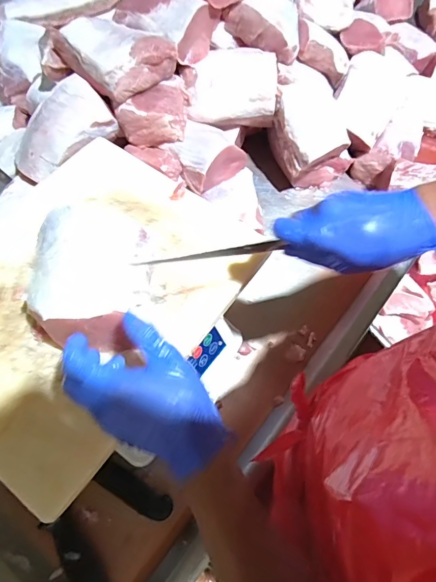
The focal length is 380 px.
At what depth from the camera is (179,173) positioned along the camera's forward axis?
0.634 meters

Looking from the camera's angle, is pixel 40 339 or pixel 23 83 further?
pixel 23 83

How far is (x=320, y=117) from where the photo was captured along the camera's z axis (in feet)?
2.289

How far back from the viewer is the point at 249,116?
0.688 m

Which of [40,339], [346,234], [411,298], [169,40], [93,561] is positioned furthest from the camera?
[411,298]

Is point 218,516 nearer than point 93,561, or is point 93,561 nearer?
point 218,516

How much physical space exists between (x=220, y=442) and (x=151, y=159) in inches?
18.04

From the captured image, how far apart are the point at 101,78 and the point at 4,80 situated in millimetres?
266

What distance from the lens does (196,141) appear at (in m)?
0.648

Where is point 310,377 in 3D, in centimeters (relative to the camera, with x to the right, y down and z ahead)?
(14.5, 13.5, 59.7)

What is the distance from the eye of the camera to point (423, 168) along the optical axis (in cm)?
67.9

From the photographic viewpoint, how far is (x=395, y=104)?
81.4 centimetres

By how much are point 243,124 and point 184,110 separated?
11.2 centimetres

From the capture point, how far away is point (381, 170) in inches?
29.33

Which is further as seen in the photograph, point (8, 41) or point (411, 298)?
point (411, 298)

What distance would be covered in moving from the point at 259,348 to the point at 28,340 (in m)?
0.337

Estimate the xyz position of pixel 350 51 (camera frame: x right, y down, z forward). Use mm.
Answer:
(264, -477, 761)

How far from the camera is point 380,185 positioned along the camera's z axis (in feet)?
2.491

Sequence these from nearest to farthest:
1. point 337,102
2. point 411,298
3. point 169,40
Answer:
point 169,40 → point 337,102 → point 411,298

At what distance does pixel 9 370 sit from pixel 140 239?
19.6 cm

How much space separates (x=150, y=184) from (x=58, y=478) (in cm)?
36.1

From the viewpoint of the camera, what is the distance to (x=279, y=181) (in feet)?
2.533

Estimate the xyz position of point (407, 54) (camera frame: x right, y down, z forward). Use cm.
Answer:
(44.2, -55.2, 89.2)
